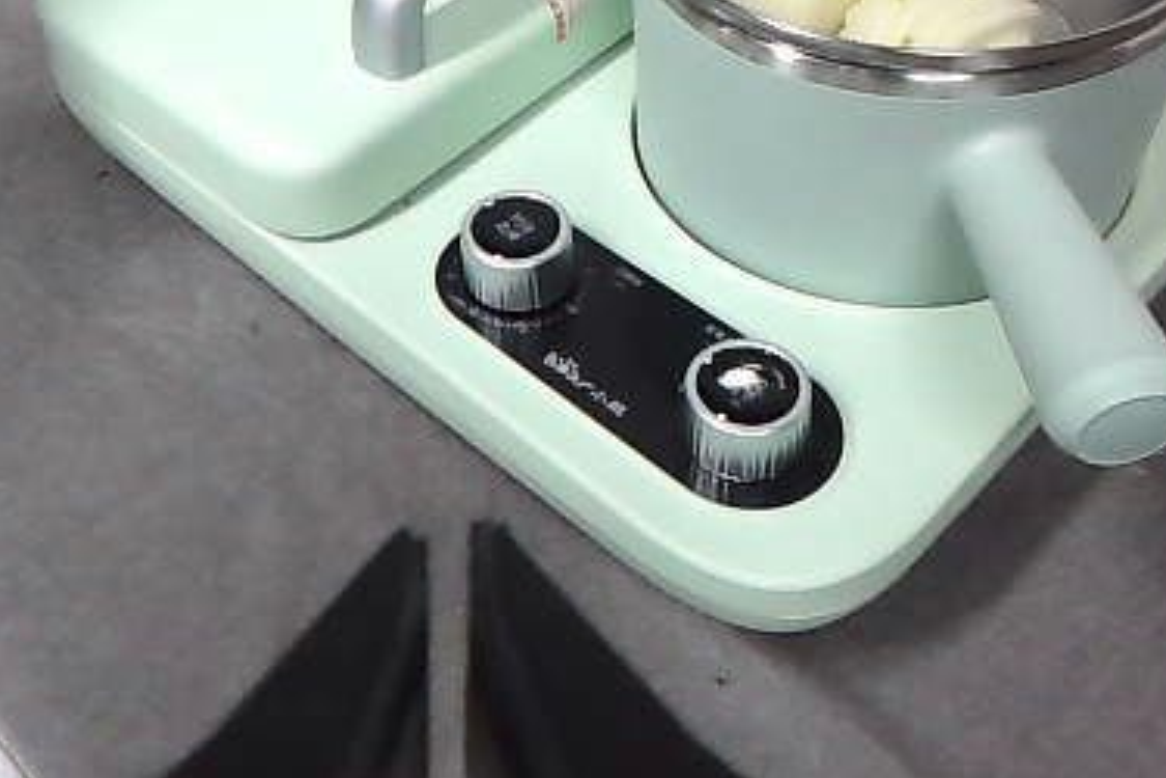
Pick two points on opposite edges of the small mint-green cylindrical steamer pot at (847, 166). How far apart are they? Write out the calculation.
Physical size: about 13.8 cm
Edges: (640, 63), (1164, 101)
Size in the image = sqrt((1164 - 640)^2 + (101 - 63)^2) = 525 px
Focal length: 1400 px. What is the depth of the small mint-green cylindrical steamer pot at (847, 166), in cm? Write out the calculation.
Distance from the camera = focal length * physical size / size in the image = 1400 * 13.8 / 525 = 36.8 cm
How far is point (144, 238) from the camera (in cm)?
52.6
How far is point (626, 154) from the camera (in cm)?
45.7
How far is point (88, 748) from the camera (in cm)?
39.0
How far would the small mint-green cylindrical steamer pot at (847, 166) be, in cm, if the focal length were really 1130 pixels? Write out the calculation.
Distance from the camera = focal length * physical size / size in the image = 1130 * 13.8 / 525 = 29.7 cm
